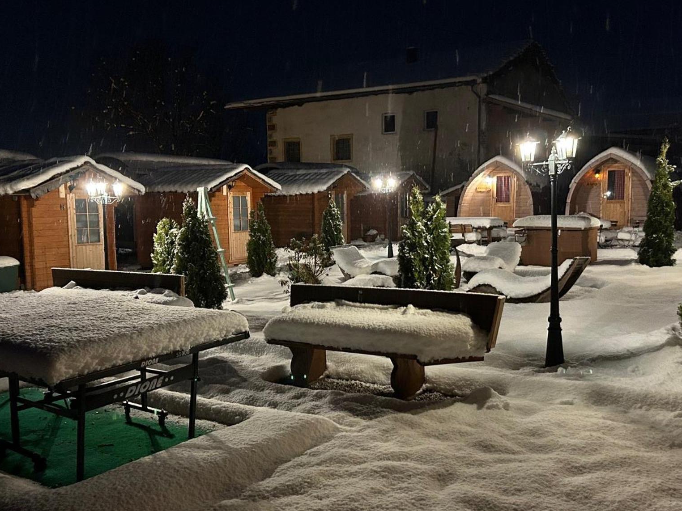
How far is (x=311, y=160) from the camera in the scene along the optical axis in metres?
33.0

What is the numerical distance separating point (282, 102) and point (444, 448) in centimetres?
3074

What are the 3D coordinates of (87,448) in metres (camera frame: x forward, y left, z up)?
(4.57, 1.91, -1.46)

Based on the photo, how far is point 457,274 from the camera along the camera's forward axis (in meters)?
12.9

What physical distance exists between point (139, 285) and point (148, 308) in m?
4.69

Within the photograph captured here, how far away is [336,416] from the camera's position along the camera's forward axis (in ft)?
16.8

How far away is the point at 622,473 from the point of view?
3.83 m

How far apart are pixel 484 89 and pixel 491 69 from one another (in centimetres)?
127

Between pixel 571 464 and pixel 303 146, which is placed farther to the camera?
pixel 303 146

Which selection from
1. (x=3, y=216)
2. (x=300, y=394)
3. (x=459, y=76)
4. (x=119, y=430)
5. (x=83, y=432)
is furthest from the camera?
(x=459, y=76)

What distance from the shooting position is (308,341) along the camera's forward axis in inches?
237

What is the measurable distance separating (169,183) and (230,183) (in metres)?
1.82

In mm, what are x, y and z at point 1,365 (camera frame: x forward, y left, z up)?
(3502, 1949, -636)

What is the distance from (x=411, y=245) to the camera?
10.2 m

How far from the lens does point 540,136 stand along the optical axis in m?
31.0

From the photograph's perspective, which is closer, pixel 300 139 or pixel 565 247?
pixel 565 247

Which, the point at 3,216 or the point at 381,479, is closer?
the point at 381,479

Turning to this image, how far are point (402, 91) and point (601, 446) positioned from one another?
27521 millimetres

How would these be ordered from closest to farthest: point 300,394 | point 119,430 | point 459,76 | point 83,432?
point 83,432
point 119,430
point 300,394
point 459,76

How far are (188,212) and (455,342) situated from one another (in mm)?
6938

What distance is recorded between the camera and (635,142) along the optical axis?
103 feet

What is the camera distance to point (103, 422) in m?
5.16

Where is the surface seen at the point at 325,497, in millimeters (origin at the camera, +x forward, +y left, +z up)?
(3540, 94, -1431)
